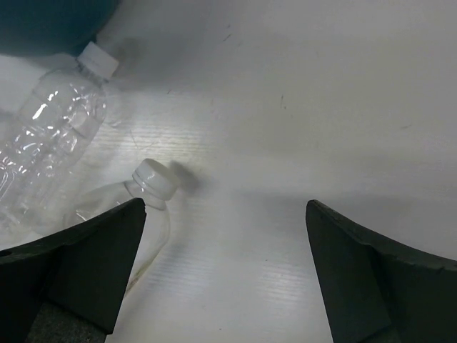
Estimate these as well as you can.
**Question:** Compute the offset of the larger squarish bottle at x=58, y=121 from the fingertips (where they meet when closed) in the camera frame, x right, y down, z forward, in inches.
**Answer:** -7.3, -2.8, 5.9

